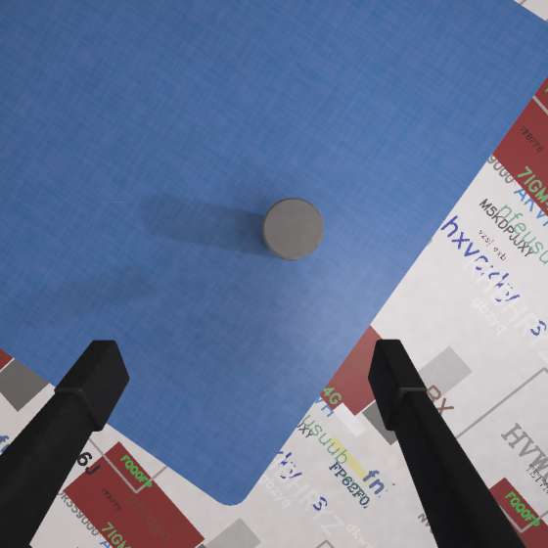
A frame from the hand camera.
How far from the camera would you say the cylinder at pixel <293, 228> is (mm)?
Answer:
139 millimetres
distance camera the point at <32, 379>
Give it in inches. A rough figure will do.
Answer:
9 inches
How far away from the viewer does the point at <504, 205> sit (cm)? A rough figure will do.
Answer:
21 centimetres
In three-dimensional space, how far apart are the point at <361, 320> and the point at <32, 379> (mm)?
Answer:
277 millimetres
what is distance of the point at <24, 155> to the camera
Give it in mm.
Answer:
231 millimetres
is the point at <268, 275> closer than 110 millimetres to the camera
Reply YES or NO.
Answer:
NO
